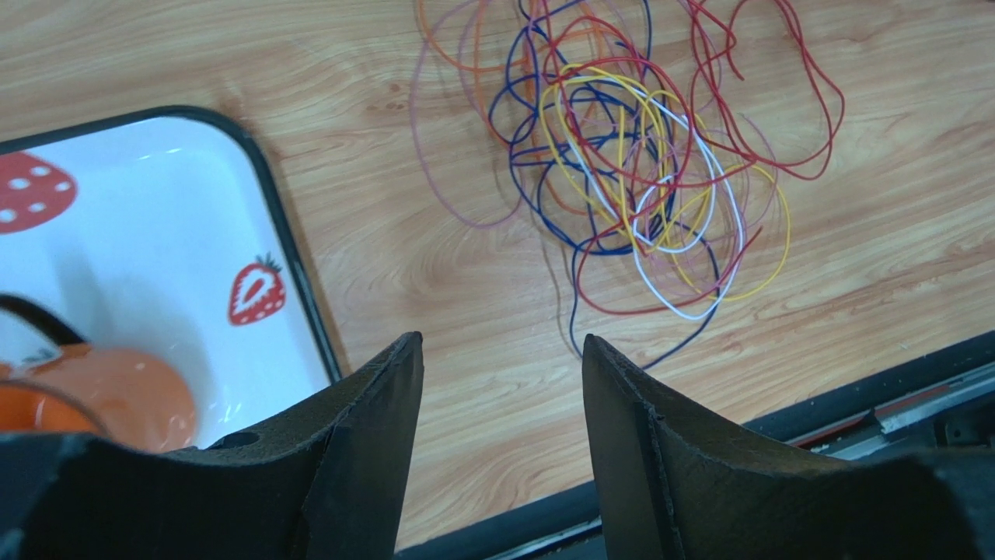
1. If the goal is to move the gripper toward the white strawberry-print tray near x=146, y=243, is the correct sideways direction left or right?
Left
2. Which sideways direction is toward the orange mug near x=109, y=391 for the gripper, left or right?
Left
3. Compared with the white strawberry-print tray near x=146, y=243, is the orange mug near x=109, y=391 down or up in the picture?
Down
